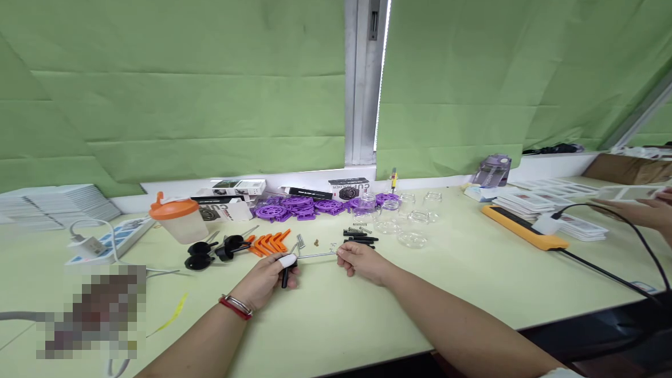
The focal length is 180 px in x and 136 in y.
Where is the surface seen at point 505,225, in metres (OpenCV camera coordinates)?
(0.477, 0.134, 0.505)

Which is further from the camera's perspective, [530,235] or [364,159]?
[364,159]

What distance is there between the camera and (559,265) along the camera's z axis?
1.261 ft

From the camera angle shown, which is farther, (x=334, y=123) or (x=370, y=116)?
(x=370, y=116)

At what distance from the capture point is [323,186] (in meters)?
0.683

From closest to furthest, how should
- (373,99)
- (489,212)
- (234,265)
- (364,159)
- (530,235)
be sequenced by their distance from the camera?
(234,265) < (530,235) < (489,212) < (373,99) < (364,159)

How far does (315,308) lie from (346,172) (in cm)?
52.3

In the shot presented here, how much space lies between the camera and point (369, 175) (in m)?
0.726

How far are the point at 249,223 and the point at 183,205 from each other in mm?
188

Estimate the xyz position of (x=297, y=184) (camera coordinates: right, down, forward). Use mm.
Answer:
(-141, -24, 675)

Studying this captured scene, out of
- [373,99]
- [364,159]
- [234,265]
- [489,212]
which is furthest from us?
[364,159]

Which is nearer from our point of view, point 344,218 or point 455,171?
point 344,218

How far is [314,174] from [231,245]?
37.4 cm

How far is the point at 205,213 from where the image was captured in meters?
0.556

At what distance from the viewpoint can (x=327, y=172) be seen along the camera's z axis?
2.120 ft

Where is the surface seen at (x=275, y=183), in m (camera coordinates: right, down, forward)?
(-0.220, -0.024, 0.677)

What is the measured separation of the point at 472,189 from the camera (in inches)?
28.91

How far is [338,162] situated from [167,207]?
48.1 centimetres

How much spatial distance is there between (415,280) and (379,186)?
522 millimetres

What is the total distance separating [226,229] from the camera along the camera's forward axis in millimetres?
539

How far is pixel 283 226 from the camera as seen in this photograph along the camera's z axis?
54.7cm

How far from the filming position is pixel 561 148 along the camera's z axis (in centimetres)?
94.2

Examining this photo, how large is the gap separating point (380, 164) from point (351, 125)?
0.224 m
